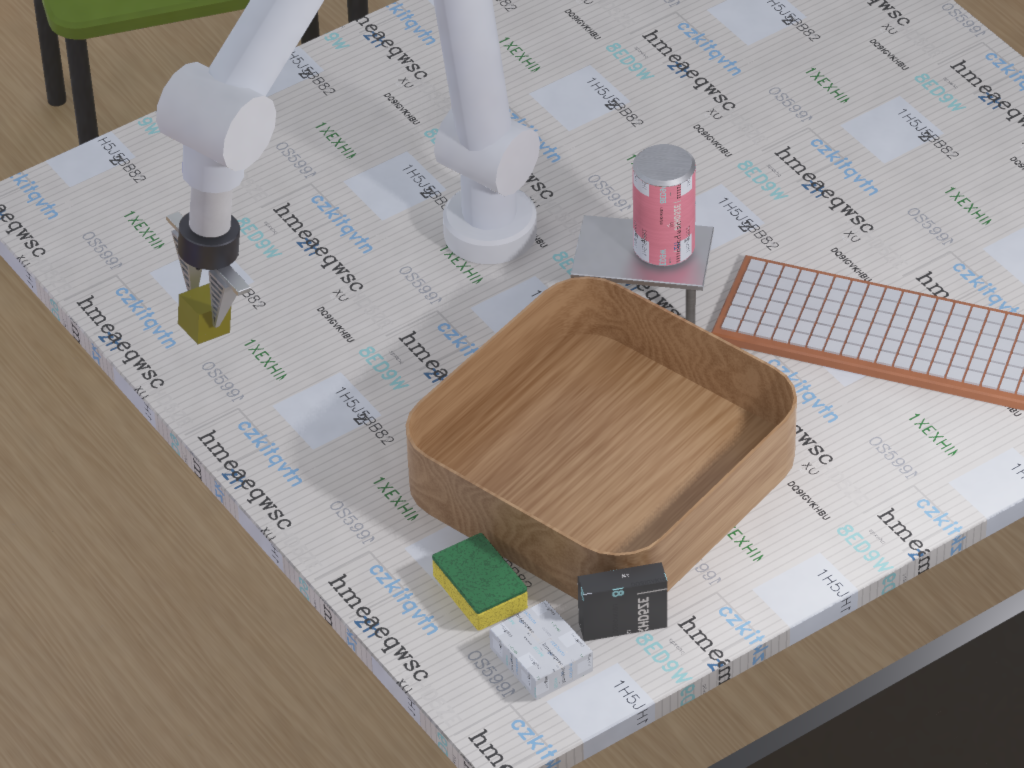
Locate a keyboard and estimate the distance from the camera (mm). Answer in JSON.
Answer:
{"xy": [876, 331], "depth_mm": 4271}

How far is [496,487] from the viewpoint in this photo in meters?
4.142

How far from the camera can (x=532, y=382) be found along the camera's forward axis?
424.9 cm

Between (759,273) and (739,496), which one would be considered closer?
(739,496)

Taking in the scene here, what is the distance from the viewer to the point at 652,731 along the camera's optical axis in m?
4.974

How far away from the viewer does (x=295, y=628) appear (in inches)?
201.16

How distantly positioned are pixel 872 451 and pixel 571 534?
33.3cm

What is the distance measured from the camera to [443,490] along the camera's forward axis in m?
4.076

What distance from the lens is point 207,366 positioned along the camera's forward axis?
168.61 inches

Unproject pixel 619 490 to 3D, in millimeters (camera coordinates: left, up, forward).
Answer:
(-111, -110, 4135)

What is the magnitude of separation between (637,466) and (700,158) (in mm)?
486

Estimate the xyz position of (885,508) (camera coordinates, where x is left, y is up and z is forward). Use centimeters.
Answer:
(-38.2, -12.7, 411.2)

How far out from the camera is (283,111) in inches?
180.02

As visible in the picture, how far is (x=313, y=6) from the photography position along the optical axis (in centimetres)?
385.0

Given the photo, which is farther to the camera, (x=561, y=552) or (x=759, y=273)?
(x=759, y=273)

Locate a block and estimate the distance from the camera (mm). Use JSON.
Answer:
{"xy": [200, 315], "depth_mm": 3972}

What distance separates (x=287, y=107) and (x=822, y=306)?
689 millimetres

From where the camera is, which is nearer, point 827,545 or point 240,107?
point 240,107

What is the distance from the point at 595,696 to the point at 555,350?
48.4 centimetres
